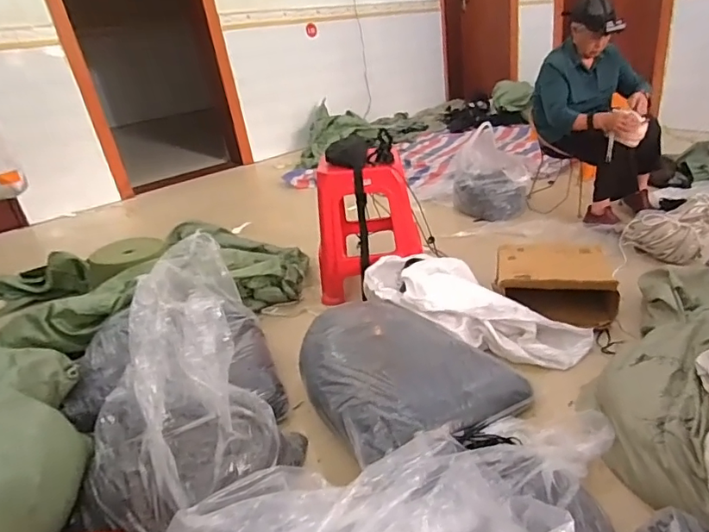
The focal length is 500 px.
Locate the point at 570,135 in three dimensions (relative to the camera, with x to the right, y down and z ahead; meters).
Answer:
(1.020, -0.614, 2.250)

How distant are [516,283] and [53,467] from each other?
129.1 cm

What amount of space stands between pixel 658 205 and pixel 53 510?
99.37 inches

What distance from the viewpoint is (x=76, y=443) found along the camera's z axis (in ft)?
3.829

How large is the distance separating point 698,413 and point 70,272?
2349mm

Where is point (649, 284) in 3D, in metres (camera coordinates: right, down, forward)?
(0.981, 0.062, 1.539)

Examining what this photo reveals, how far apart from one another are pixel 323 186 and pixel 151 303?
31.26 inches

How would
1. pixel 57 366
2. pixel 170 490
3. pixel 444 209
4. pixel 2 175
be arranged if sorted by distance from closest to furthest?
pixel 170 490, pixel 57 366, pixel 2 175, pixel 444 209

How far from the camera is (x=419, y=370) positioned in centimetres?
118.7

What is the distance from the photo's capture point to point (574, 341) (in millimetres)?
1488

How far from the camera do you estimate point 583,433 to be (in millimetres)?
1119

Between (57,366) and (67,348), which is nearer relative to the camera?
(57,366)

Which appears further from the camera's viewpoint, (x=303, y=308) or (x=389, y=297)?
(x=303, y=308)

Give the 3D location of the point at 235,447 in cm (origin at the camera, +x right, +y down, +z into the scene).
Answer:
(-23.9, 37.8, 109.6)

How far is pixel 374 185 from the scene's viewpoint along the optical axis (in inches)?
70.51

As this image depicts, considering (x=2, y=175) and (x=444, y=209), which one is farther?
(x=444, y=209)

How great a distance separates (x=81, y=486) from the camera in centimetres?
115.4

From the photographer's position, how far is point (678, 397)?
0.993 metres

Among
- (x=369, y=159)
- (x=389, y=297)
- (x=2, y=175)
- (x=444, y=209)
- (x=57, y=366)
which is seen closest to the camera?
(x=57, y=366)

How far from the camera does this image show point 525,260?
5.676 feet

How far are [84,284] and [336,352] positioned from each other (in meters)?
1.461

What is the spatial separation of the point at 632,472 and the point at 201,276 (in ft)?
4.340

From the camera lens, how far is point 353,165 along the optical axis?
181.8 cm
